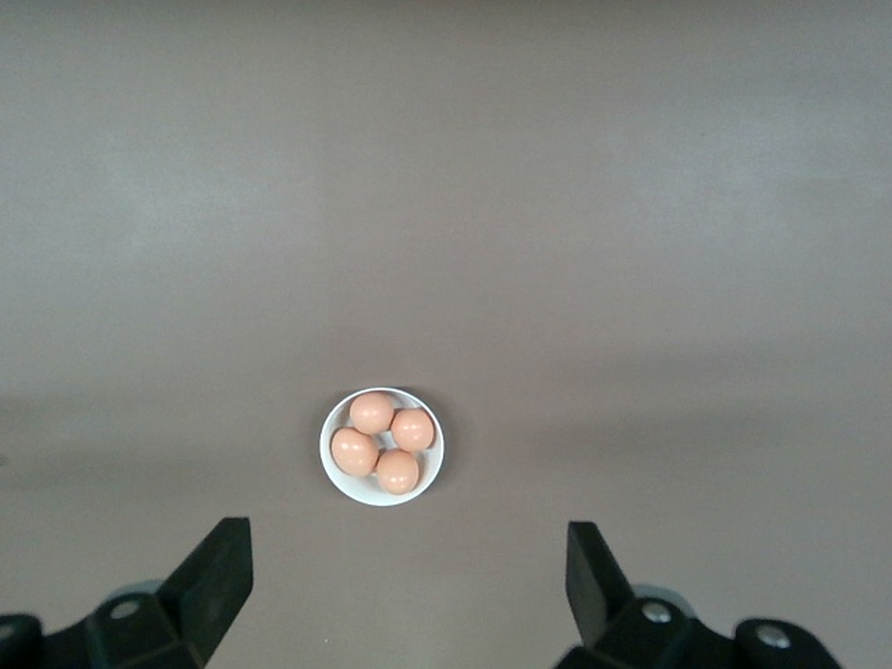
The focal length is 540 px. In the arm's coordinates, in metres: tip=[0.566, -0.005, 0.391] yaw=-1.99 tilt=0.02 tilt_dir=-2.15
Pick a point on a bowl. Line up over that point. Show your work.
Bowl: pixel (339, 481)
Spot straight below the gripper: (426, 349)
Offset right in the image: about -0.088 m
Offset up in the image: about -0.122 m
Image right, in the arm's axes = (cos(yaw), sin(yaw)) = (cos(-1.99), sin(-1.99)) = (-0.407, -0.913)
Image up, in the arm's axes = (-sin(yaw), cos(yaw)) = (0.913, -0.407)
Move = offset right * image right + offset up * image up = -0.088 * (-0.407, -0.913) + (-0.122) * (0.913, -0.407) = (-0.076, 0.130) m
Target = tip + move = (0.566, -0.005) + (-0.076, 0.130) = (0.490, 0.125) m
Distance to move = sqrt((-0.076)^2 + 0.130^2) = 0.151 m
Lined up already (within 0.02 m)? 0.151 >= 0.02, so no
